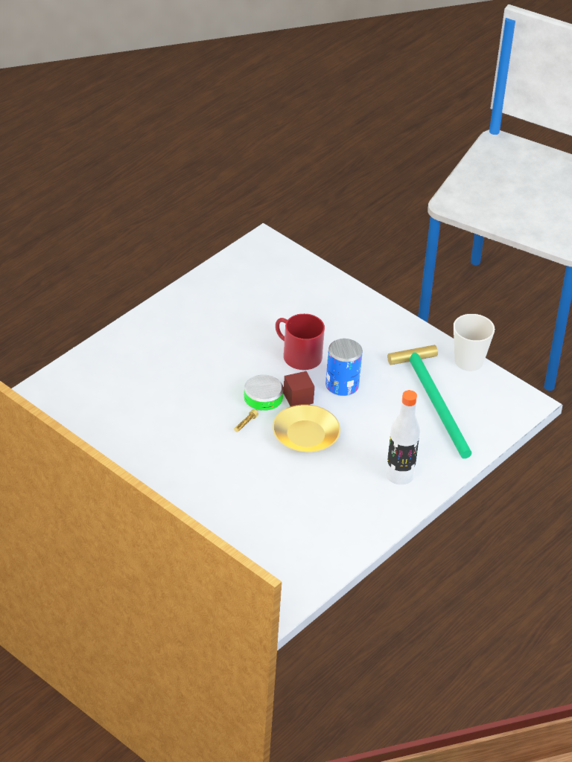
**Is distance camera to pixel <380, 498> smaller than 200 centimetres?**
no

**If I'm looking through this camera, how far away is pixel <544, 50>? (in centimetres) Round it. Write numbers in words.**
five hundred thirty-one centimetres

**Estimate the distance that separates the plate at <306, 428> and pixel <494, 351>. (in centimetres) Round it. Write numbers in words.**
one hundred thirty-two centimetres

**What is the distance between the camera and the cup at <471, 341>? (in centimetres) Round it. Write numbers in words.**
four hundred forty-seven centimetres

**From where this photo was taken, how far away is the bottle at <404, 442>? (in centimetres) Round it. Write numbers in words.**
four hundred twenty centimetres

